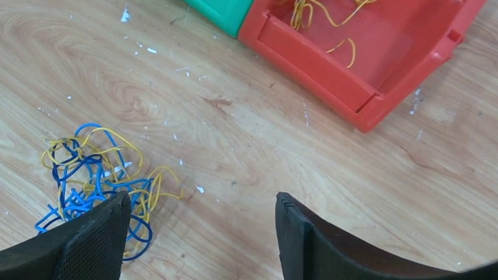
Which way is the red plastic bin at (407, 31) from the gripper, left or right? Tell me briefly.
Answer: I'm going with right.
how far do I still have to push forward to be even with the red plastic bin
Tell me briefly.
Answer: Close to 18.1 centimetres.
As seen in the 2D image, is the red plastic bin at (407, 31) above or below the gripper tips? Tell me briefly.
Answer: In the 2D image, the red plastic bin at (407, 31) is above the gripper tips.
